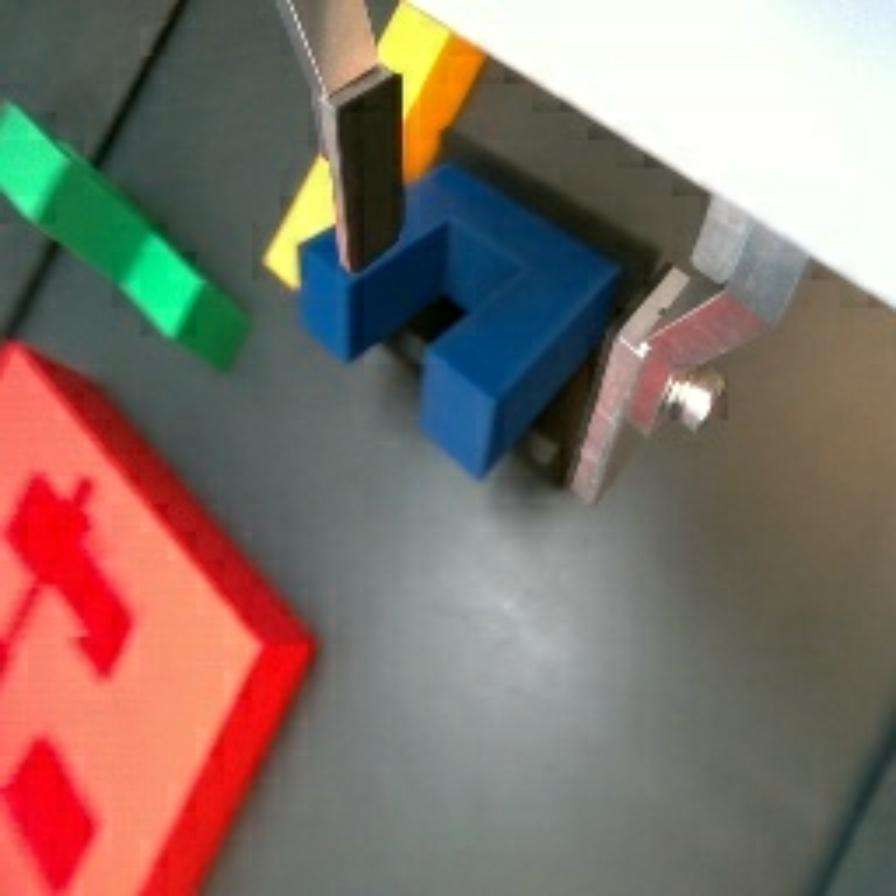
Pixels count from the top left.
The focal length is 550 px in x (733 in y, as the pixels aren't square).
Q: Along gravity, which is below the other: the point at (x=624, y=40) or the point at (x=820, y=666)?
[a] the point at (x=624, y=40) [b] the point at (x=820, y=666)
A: [b]
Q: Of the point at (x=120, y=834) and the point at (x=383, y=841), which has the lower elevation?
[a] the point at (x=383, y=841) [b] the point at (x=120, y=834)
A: [a]
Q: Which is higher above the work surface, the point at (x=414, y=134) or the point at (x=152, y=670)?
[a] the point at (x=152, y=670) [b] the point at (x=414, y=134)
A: [a]
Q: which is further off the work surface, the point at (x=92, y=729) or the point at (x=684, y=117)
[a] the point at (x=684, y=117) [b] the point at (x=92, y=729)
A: [a]
